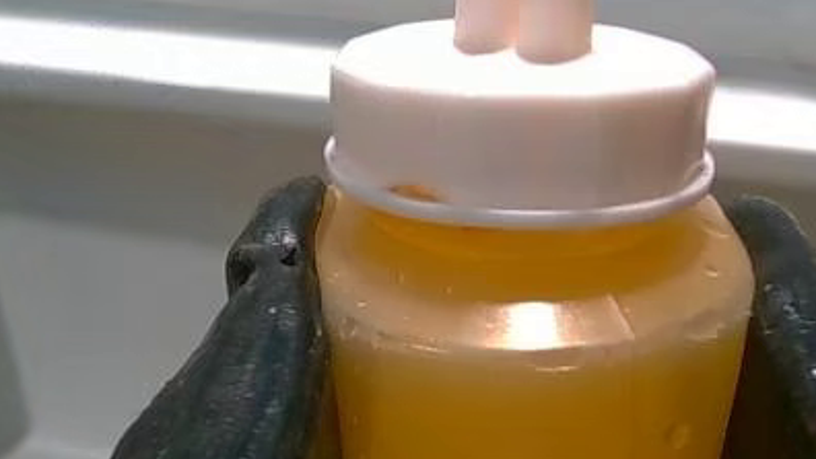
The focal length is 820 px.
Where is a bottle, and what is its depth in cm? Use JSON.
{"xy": [538, 274], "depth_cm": 6.4}
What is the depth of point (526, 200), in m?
0.062
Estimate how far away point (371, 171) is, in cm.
6.6
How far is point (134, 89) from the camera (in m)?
0.171
